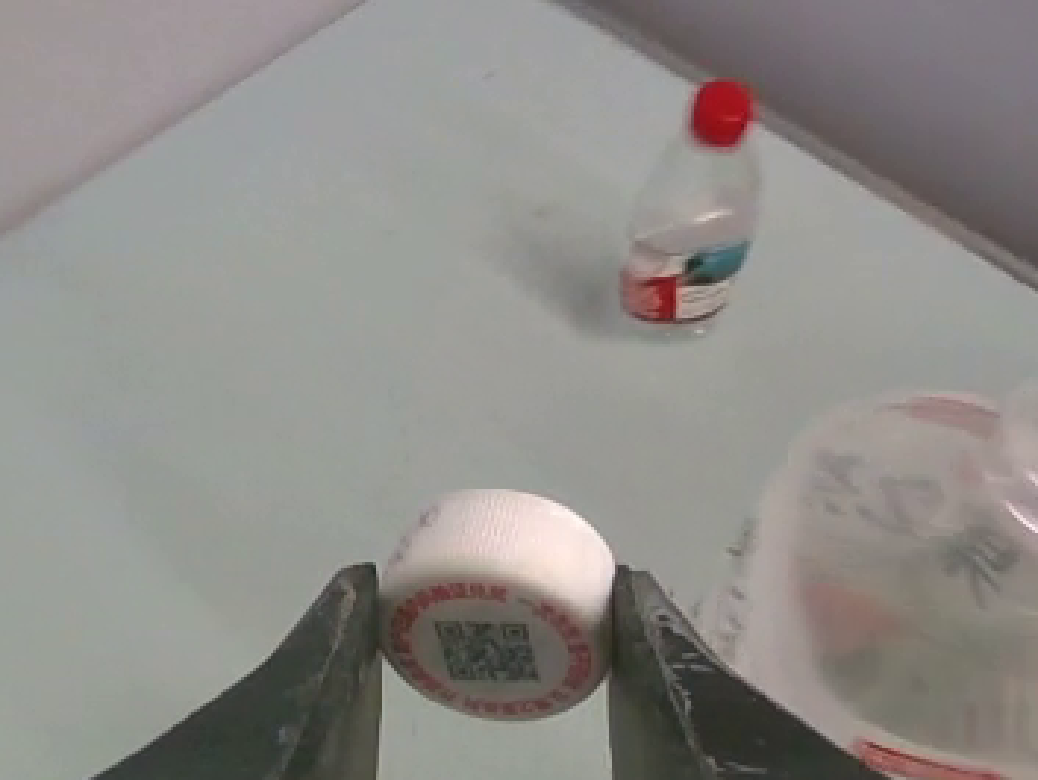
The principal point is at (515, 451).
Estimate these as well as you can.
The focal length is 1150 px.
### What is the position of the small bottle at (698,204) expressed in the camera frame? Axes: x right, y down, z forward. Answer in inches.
(3.9, -5.2, 24.4)

